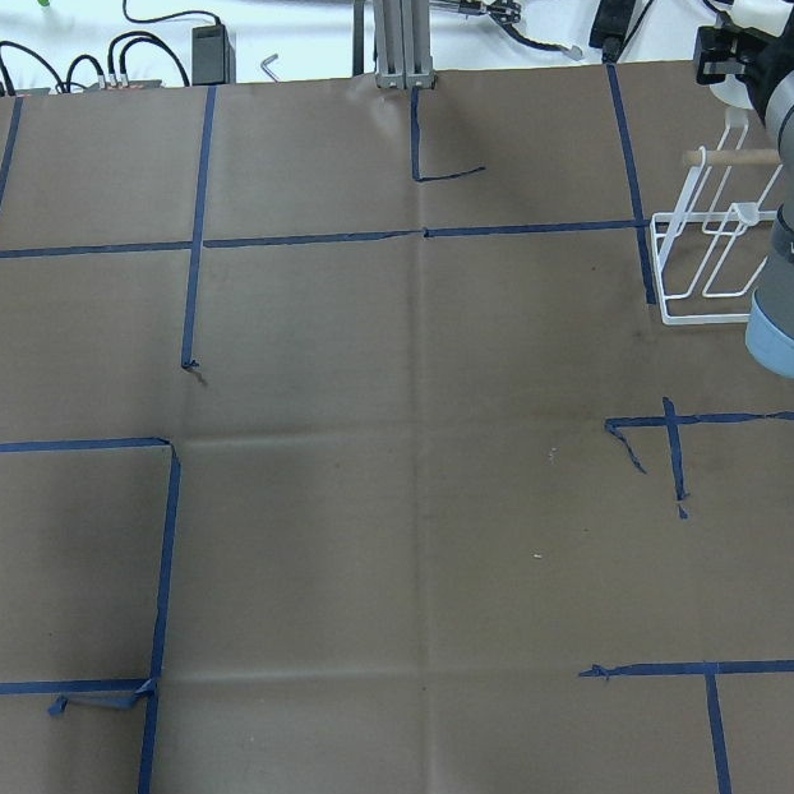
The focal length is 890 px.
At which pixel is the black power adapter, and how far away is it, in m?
(212, 54), 1.210 m
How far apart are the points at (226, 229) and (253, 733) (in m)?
0.545
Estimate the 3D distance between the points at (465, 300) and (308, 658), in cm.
40.3
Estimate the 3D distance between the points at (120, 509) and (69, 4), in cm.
84.0
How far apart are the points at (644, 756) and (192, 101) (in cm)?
88.5
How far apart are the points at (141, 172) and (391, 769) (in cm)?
72.3
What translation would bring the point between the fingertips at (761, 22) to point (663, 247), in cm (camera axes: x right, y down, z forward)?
-4.3, 16.5, 14.5
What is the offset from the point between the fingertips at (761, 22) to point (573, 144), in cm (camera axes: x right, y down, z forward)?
-11.7, 2.5, 24.6
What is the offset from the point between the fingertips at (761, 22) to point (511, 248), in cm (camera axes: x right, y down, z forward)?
-19.6, 15.6, 18.8
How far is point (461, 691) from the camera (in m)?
0.778
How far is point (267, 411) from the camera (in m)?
0.903
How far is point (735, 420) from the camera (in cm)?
86.8
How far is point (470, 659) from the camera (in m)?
0.790
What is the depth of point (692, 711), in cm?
76.4
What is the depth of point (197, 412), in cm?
90.7
